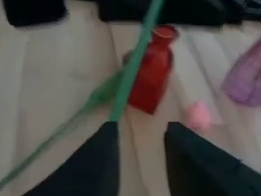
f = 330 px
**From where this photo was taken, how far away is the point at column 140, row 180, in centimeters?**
35.6 cm

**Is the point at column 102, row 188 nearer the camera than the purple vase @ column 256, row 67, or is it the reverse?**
The point at column 102, row 188

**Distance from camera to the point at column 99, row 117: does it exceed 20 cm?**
Yes

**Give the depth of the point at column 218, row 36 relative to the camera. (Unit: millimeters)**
627 mm

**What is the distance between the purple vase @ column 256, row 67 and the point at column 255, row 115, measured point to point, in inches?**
2.7 in

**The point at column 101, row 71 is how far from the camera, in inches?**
18.6 in

